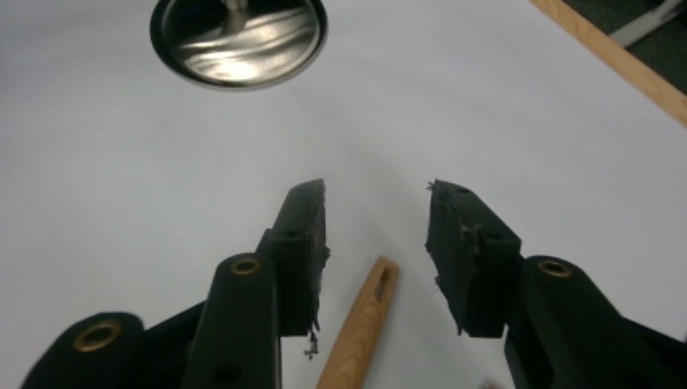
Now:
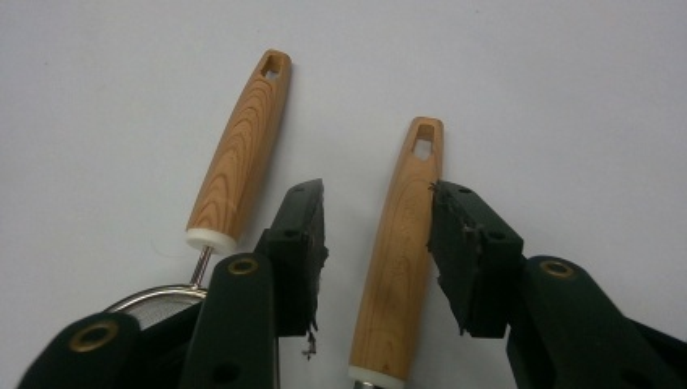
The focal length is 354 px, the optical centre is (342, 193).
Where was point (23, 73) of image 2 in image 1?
[157, 181]
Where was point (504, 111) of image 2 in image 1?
out of view
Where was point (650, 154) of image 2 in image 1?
out of view
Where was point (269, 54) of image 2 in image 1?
[384, 265]
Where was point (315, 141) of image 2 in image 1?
[399, 367]
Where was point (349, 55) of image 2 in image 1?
hidden
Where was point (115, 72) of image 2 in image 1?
[238, 212]
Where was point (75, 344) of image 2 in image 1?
on the gripper
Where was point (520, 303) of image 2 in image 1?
on the gripper
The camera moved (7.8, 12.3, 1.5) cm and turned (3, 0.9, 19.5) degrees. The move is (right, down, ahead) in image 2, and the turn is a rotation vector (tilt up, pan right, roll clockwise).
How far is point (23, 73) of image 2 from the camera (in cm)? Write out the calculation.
Match in image 1: (157, 181)
Lens distortion: small
Without the rotation = (157, 181) rotated by (-3, -0.9, -19.5) degrees = (159, 263)
Shift in y = 263 − 73 = 190 px
Pixels from centre = 263 − 193 = 70 px
Depth = (focal length × move down − pixels from centre × move ahead) / shift = (354 × 12.3 − 70 × 1.5) / 190 = (4354.2 − 105) / 190 = 4249.2 / 190 = 22.4 cm
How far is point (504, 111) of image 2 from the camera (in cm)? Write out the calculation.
Match in image 1: out of view, so can't triangulate
Depth ≈ 18.8 cm
